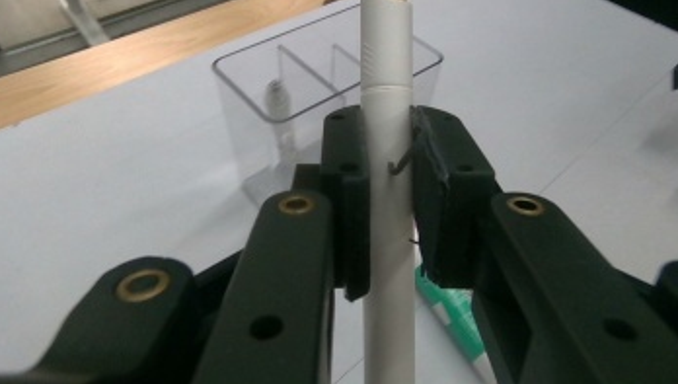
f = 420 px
- How much distance separates the camera from the green-labelled tube at 447,312?
(A) 49.8 cm (B) 22.9 cm
- (B)
- How much distance separates the camera from point 139,186?
(A) 29.7 cm (B) 55.6 cm
- (A)
- How much distance separates the camera from the box at 240,96?
(A) 42.9 cm (B) 29.8 cm (C) 61.7 cm (D) 20.7 cm
- (D)
